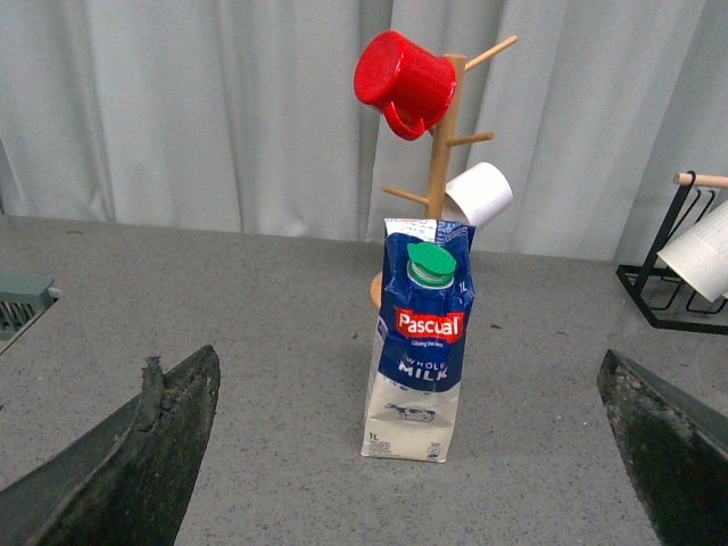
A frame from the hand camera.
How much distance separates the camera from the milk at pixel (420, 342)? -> 29.9 cm or so.
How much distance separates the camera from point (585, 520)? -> 35.9 cm or so.
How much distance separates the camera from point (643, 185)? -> 67.0 cm or so.
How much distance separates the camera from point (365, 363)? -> 49.1 cm or so.
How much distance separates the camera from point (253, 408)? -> 43.2 cm or so.
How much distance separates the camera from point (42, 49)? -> 59.6 cm or so.
